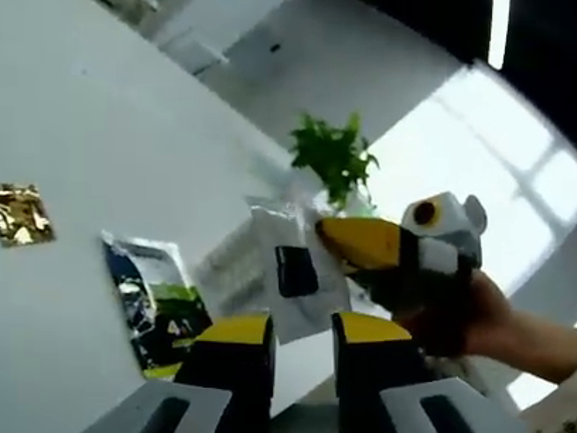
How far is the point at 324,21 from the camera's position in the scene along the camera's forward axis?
109.84 inches

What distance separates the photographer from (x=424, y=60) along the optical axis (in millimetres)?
2359

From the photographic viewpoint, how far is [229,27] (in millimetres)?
2390

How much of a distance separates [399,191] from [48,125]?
7.804ft

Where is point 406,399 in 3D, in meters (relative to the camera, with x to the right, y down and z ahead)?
(0.027, 0.044, 0.058)

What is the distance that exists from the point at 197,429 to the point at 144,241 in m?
0.323

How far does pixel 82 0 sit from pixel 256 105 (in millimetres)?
2433

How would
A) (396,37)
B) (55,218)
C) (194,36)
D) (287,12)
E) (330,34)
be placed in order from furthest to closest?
1. (287,12)
2. (330,34)
3. (396,37)
4. (194,36)
5. (55,218)

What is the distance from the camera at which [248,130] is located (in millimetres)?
1308

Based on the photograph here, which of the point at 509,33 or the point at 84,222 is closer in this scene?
the point at 84,222

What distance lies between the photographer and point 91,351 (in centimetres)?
18.6

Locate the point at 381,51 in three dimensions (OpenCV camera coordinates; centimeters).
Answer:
(91.5, -160.1, 252.3)

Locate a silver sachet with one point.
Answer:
(290, 276)

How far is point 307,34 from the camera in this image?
9.287ft

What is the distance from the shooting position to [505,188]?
1.938m

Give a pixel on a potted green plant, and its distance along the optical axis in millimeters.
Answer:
[331, 152], 1055 millimeters

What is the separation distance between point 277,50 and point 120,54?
2.712 m

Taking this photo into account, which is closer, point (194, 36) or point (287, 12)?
point (194, 36)

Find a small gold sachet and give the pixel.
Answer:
(20,215)

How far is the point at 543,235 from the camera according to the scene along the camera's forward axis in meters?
1.729

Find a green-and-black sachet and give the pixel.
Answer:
[153, 304]
